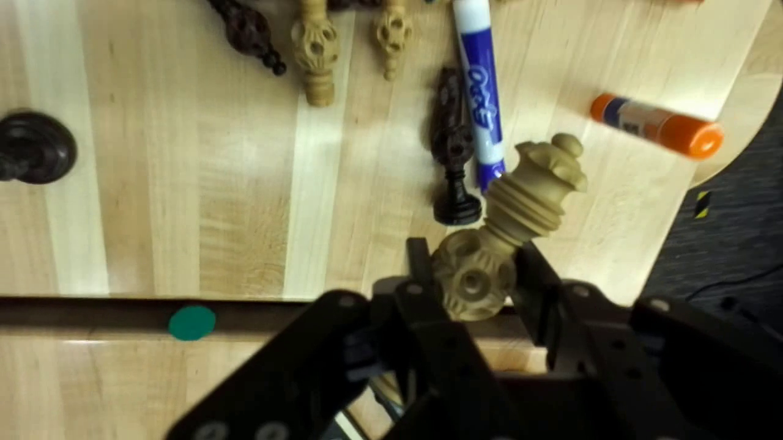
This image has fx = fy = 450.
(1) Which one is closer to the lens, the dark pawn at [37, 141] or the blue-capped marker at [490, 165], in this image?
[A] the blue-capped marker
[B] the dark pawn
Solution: [B]
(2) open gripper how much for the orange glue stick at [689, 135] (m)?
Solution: 0.018 m
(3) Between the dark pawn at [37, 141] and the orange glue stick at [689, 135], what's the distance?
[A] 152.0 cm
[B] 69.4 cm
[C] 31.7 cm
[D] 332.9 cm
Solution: [C]
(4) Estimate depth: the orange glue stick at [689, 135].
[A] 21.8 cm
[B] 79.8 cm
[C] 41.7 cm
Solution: [A]
